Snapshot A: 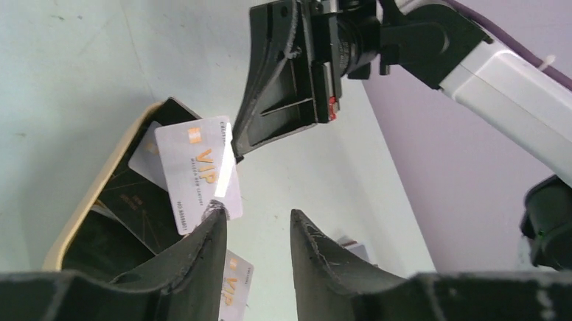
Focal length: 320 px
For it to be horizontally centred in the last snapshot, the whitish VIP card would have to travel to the right.
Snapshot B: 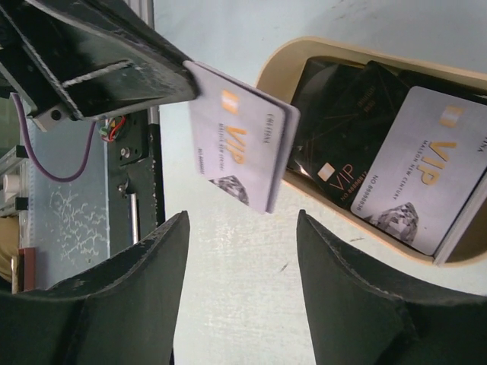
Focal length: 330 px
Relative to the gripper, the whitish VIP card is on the right.
